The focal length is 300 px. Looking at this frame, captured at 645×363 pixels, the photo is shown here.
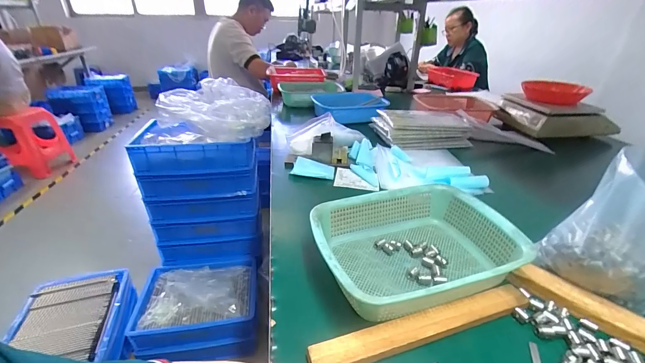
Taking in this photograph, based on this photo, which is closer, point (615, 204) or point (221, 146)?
point (615, 204)

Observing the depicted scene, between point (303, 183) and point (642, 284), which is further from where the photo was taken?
point (303, 183)

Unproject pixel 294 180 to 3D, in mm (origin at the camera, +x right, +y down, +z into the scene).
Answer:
(-71, -3, 779)

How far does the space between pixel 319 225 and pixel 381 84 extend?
1.43 m

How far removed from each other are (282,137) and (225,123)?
196 millimetres

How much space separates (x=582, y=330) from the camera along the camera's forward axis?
392mm

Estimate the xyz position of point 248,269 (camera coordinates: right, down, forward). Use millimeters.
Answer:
(-301, 358, 1225)

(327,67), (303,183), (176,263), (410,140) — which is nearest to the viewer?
(303,183)

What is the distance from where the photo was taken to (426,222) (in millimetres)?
584

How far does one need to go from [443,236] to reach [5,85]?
2666mm

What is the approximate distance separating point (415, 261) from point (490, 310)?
12.6 centimetres

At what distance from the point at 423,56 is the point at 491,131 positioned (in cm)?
114.0

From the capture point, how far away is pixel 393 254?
518 millimetres

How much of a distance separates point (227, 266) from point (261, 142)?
2.730 ft

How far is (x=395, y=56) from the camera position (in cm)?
157.7

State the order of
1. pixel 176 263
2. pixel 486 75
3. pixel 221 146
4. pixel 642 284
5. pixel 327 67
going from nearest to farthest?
pixel 642 284 < pixel 221 146 < pixel 176 263 < pixel 486 75 < pixel 327 67

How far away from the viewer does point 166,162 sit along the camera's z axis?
101.8 centimetres

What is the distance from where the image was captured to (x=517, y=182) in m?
0.97

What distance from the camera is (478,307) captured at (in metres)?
0.42

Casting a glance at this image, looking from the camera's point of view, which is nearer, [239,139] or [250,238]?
[239,139]

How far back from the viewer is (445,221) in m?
0.58

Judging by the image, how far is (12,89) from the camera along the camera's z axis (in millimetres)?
1913

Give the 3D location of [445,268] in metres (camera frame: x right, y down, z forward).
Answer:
(0.200, 0.142, 0.492)
